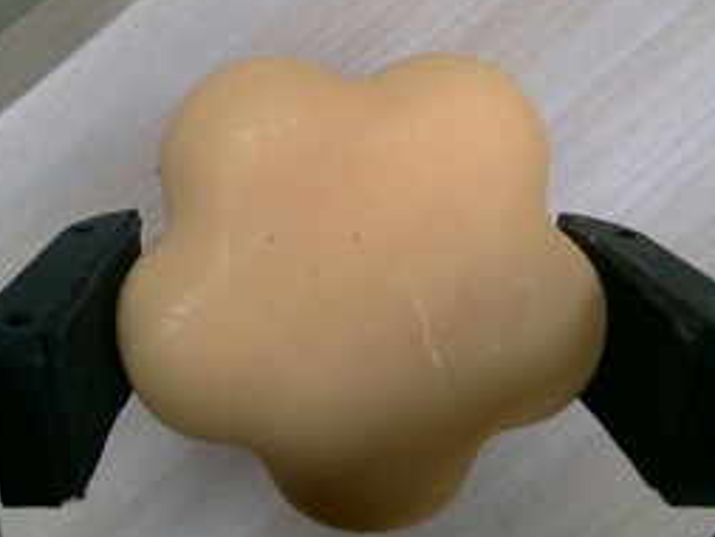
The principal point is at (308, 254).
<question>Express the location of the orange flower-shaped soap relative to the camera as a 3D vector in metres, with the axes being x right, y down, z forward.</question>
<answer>[0.006, 0.006, 0.068]</answer>
